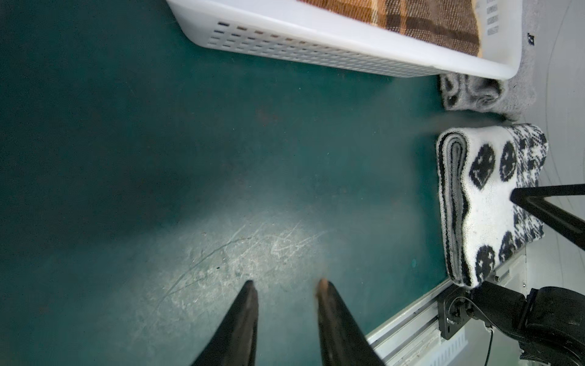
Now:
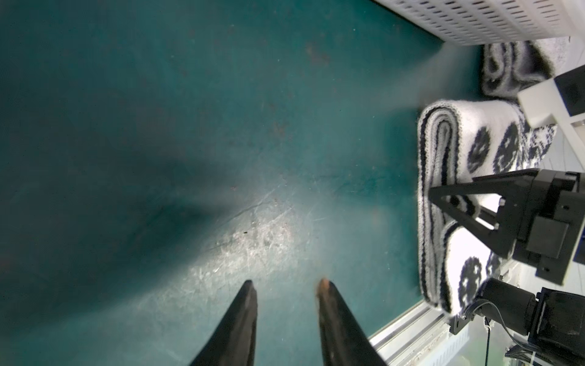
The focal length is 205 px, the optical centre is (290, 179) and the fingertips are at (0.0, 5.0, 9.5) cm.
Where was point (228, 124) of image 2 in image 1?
[195, 186]
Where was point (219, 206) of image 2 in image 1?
[194, 249]
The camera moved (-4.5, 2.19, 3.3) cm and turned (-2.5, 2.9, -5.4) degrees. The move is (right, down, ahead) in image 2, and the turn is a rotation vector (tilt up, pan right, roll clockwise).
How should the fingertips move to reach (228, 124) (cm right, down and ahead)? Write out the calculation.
In image 1: (195, 186)
Lens distortion: small
With the camera's turn undone = (195, 186) rotated by (2.5, -2.9, 5.4) degrees = (182, 167)
Disparity in x = 182 - 228 = -46 px
Pixels from centre = 182 - 290 = -108 px
Depth = (focal length * move right - pixels from centre * move ahead) / disparity = (205 * (-4.5) - (-108) * 3.3) / (-46) = (-922.5 - (-356.4)) / (-46) = -566.1 / (-46) = 12.3 cm
Right of the camera ≈ -3.7 cm
Down from the camera ≈ -3.1 cm
Offset = (right, down, depth) - fingertips = (-3.7, -3.1, 12.3) - (0.0, 5.0, 9.5) = (-3.7, -8.1, 2.8) cm
Is that point where the fingertips would close? no
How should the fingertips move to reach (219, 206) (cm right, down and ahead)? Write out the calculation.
In image 1: (194, 249)
Lens distortion: small
With the camera's turn undone = (194, 249) rotated by (2.5, -2.9, 5.4) degrees = (177, 231)
Disparity in x = 177 - 219 = -42 px
Pixels from centre = 177 - 290 = -113 px
Depth = (focal length * move right - pixels from centre * move ahead) / disparity = (205 * (-4.5) - (-113) * 3.3) / (-42) = (-922.5 - (-372.9)) / (-42) = -549.6 / (-42) = 13.1 cm
Right of the camera = (x - centre x) * depth / focal length = (219 - 290) * 13.1 / 205 = -4.5 cm
Down from the camera = (y - centre y) * depth / focal length = (206 - 179) * 13.1 / 205 = 1.7 cm
Offset = (right, down, depth) - fingertips = (-4.5, 1.7, 13.1) - (0.0, 5.0, 9.5) = (-4.5, -3.3, 3.6) cm
Is that point where the fingertips would close? no
